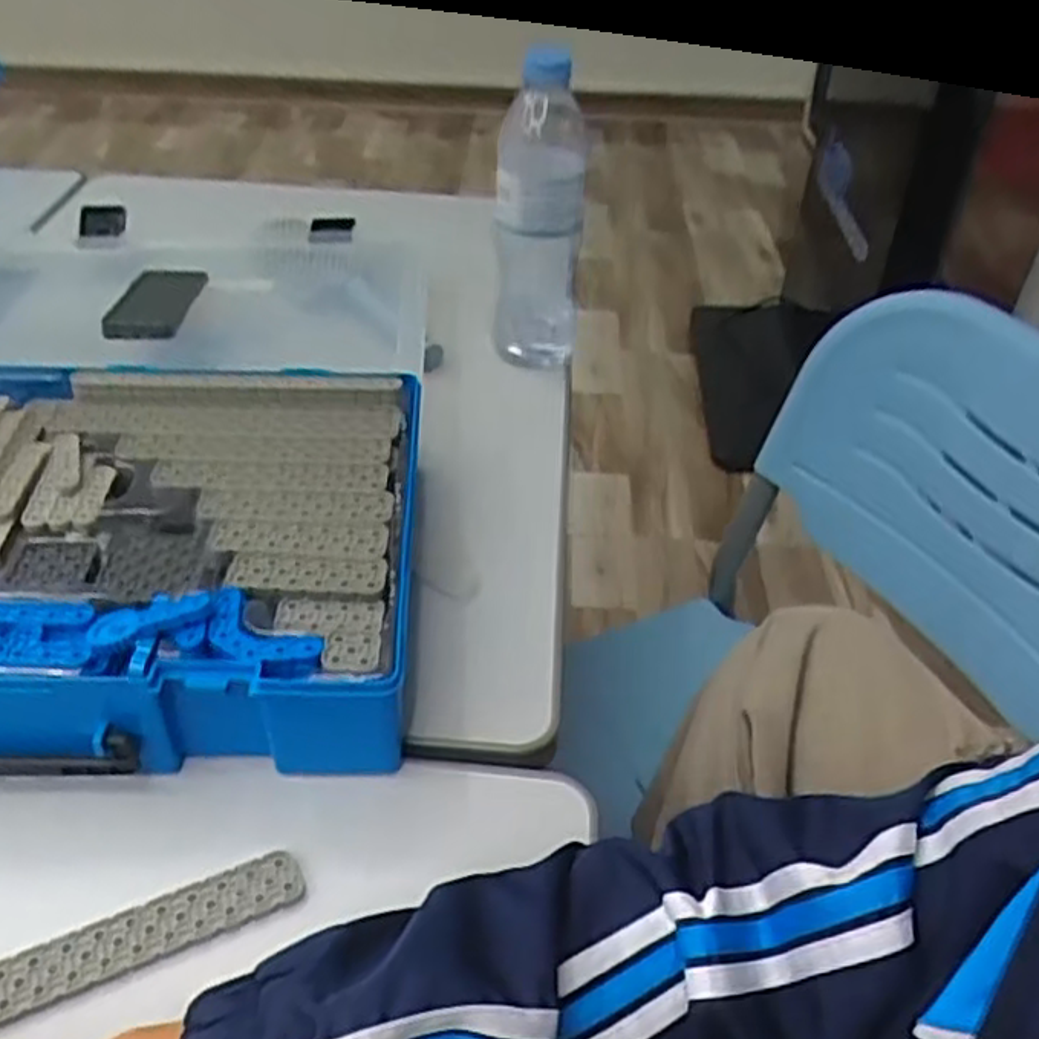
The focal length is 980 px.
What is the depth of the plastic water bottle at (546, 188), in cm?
68.7
